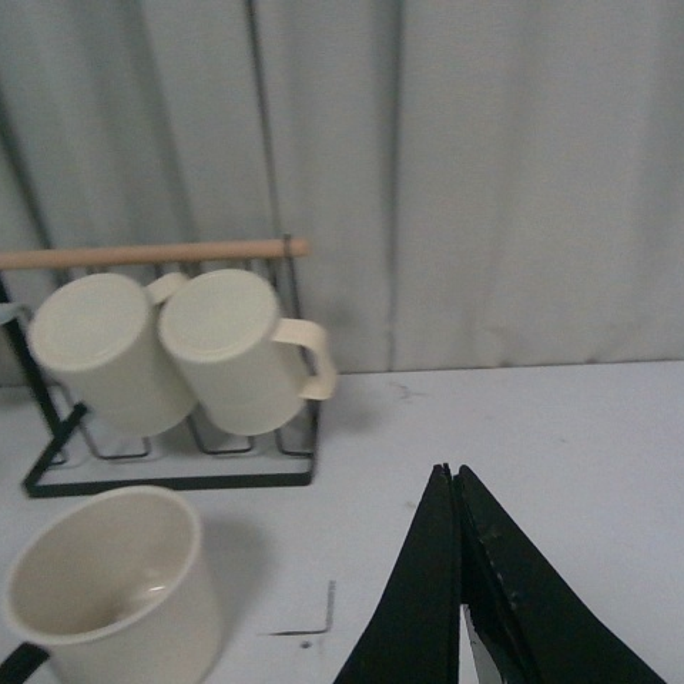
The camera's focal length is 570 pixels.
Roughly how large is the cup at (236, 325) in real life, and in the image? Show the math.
Physical size: about 11.3 cm
Edges: (204, 275), (293, 415)
Size in pixels = sqrt((293 - 204)^2 + (415 - 275)^2) = 166 px
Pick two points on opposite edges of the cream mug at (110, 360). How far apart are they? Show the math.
Physical size: about 10.1 cm
Edges: (103, 274), (117, 428)
Size in pixels = sqrt((117 - 103)^2 + (428 - 274)^2) = 155 px
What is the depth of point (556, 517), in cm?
40.5
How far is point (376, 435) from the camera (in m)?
0.48
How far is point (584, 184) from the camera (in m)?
0.43
